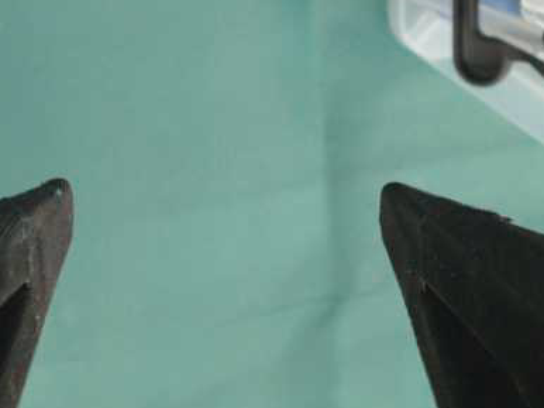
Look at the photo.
viewer distance to point <231, 65> (inches):
16.6
real distance point <300, 290> to point <227, 54> (inches):
5.4
point <234, 171> depth (from camera) (inches):
17.5
viewer distance to point <300, 290> (inches):
19.0
